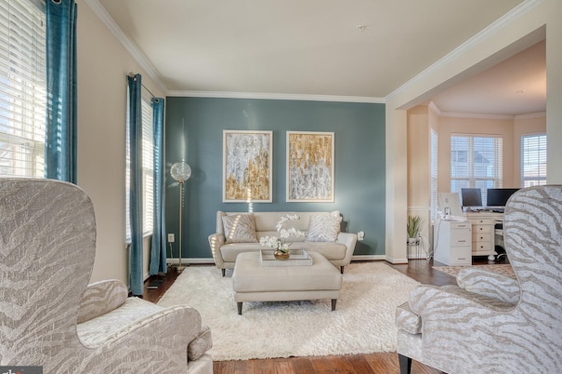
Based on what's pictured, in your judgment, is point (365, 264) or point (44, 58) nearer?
point (44, 58)

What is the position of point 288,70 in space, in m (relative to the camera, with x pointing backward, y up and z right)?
(-3.66, 1.59, 0.10)

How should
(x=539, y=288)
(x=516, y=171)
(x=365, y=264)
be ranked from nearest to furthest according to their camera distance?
1. (x=539, y=288)
2. (x=365, y=264)
3. (x=516, y=171)

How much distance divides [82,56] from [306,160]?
3.33 metres

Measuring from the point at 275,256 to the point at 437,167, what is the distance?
4.51 metres

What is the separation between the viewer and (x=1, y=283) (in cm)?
70

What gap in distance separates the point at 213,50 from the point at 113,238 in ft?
7.69

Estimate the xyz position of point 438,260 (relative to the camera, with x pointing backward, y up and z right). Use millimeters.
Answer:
(-4761, -1286, 2776)

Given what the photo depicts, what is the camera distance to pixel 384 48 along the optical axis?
3120 millimetres

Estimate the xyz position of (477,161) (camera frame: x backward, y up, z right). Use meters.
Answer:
(-5.91, 0.55, 4.27)

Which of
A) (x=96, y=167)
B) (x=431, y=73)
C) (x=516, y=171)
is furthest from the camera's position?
(x=516, y=171)

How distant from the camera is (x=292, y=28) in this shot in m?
2.70

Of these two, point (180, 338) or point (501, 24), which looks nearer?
point (180, 338)

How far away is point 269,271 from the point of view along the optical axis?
2598 mm

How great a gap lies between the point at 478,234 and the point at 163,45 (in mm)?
5805

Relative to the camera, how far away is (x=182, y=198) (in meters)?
4.48

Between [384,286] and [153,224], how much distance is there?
3236mm

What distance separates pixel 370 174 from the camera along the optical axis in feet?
16.0

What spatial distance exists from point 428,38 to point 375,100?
1.98 metres

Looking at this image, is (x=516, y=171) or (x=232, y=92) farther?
(x=516, y=171)

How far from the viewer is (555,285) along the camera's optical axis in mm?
1122

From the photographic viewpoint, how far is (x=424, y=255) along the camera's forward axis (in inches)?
193

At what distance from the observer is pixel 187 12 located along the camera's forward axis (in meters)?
2.45
